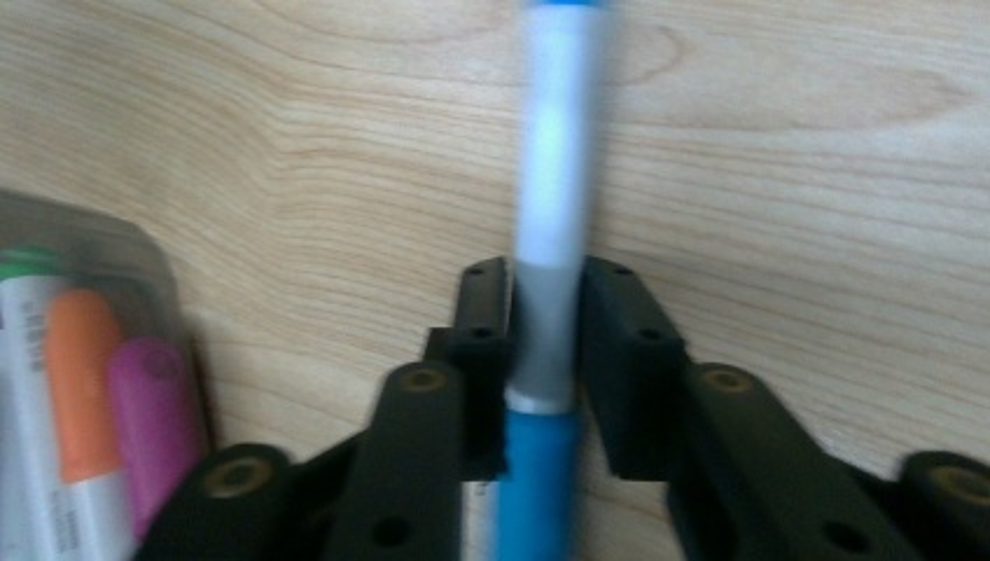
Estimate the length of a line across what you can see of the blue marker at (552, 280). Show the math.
Physical span ≈ 1.1 cm
Opposite edges: (516, 278), (576, 282)
Span in the image = √((576 - 516)² + (282 - 278)²) = 60 px
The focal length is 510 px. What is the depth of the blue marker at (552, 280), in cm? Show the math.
Depth = focal length × physical span / span in the image = 510 × 1.1 / 60 = 9.3 cm
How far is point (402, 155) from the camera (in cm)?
12.5
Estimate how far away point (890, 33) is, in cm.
9.7
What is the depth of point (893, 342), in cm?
9.5
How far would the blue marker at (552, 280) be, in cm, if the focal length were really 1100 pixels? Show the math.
Depth = focal length × physical span / span in the image = 1100 × 1.1 / 60 = 20.2 cm
